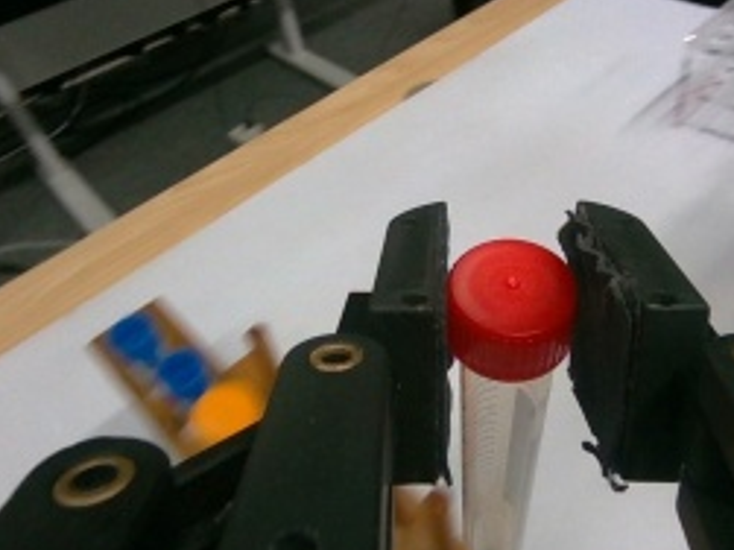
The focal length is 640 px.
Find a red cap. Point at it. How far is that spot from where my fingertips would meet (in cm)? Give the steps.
Where the fingertips would meet: pixel (506, 249), depth ≈ 11.2 cm
Red cap: pixel (513, 282), depth ≈ 9.4 cm
Ahead = object depth - fingertip depth = 9.4 - 11.2 = -1.8 cm
Right of the fingertips ≈ -0.1 cm
Down from the fingertips ≈ 0.5 cm
Straight-line distance = sqrt(ahead^2 + right^2 + down^2) = sqrt((-1.8)^2 + (-0.1)^2 + 0.5^2) = 1.9 cm
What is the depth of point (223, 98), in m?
1.853
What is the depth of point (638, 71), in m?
0.555
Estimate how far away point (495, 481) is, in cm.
12.7
